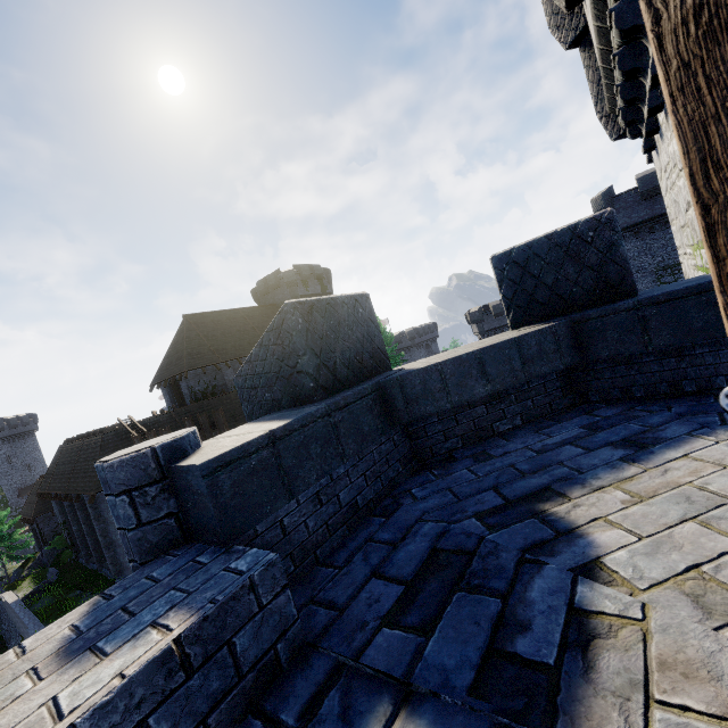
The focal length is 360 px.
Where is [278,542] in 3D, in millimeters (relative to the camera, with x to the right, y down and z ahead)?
(-580, 1202, 2457)

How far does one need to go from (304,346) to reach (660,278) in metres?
38.1

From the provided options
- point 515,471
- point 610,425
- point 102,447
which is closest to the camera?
point 515,471

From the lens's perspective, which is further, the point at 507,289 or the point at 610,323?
the point at 507,289

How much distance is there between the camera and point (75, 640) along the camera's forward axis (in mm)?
1709

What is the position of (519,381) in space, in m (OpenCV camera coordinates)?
(1.66, 0.19, 3.89)

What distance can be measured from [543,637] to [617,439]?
7.20 feet

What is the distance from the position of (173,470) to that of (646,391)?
446cm

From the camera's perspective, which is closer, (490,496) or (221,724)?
(221,724)

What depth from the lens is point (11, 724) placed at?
1.31 meters

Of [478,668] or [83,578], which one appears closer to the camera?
[478,668]

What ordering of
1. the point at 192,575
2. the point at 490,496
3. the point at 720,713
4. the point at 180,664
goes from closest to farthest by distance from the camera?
the point at 720,713
the point at 180,664
the point at 192,575
the point at 490,496

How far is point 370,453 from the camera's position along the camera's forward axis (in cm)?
338

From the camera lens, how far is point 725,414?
9.79ft

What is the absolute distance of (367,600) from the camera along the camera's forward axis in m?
2.13

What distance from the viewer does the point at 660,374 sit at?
3703 mm

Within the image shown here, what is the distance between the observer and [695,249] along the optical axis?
4.90m

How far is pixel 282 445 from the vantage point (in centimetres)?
264

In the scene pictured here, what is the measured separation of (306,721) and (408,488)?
6.90ft

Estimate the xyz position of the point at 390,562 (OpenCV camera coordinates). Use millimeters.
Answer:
(177, 1311, 2404)

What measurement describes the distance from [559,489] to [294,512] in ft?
6.35

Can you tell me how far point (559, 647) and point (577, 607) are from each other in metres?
0.24

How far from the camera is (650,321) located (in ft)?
11.8
